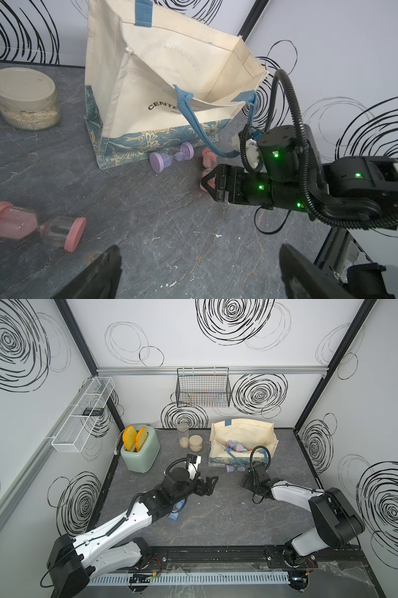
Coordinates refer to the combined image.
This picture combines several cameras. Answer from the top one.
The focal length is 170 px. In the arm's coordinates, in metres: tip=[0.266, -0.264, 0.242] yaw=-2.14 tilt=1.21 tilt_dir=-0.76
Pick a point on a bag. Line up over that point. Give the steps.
Bag: pixel (158, 79)
Going straight down, the gripper lands at: (129, 285)
Offset right in the picture: about -0.043 m (measured parallel to the ground, though from here the point appears right of the landing spot)
Offset up in the picture: about 0.201 m
Picture right, in the arm's axes = (cos(yaw), sin(yaw)) = (cos(-2.14), sin(-2.14)) = (-0.539, -0.842)
Picture up, in the arm's axes = (-sin(yaw), cos(yaw)) = (0.842, -0.539)
Move = offset right * picture right + offset up * picture up = -0.043 * (-0.539, -0.842) + 0.201 * (0.842, -0.539) = (0.192, -0.072) m
New position = tip + move = (0.266, -0.264) + (0.192, -0.072) = (0.458, -0.336) m
Distance to move = sqrt(0.192^2 + (-0.072)^2) = 0.205 m
Lined up to begin with (within 0.02 m)? 0.205 >= 0.02, so no
